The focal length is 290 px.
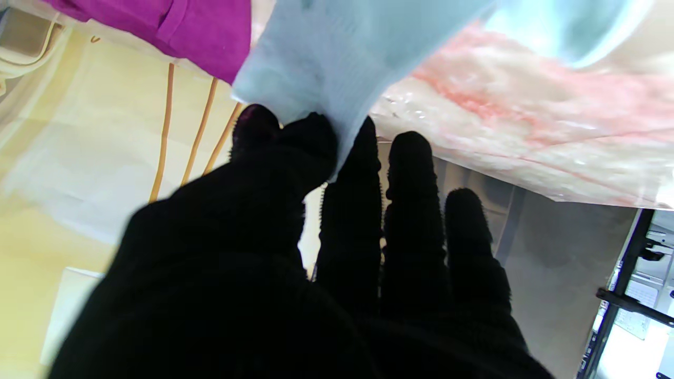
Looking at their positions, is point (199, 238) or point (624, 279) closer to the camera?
point (199, 238)

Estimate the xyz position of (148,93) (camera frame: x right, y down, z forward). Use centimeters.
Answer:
(-39.8, -19.1, 59.5)

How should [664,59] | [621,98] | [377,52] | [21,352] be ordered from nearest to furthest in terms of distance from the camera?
1. [377,52]
2. [664,59]
3. [621,98]
4. [21,352]

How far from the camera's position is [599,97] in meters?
0.16

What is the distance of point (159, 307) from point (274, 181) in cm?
3.6

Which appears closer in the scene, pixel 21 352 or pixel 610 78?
pixel 610 78

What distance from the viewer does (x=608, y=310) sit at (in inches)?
19.87

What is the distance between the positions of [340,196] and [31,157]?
728 mm

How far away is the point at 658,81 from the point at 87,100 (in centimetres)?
81.1

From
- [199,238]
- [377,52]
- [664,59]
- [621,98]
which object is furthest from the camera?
[621,98]

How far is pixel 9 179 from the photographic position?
52.4 cm

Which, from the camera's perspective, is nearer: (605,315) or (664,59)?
(664,59)

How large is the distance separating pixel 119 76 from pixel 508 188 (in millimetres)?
811

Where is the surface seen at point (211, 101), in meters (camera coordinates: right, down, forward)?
(-0.267, -0.176, 0.597)

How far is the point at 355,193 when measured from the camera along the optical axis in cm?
11.8

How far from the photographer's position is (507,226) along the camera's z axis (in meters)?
0.54

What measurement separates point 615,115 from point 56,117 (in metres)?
0.84

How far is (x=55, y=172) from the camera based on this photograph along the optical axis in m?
0.55

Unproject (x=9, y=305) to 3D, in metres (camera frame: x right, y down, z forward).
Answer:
(-0.590, 0.215, 0.501)

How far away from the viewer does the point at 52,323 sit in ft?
1.67

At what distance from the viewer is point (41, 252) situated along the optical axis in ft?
1.72

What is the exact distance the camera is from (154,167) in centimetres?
58.9

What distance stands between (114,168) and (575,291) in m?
0.91
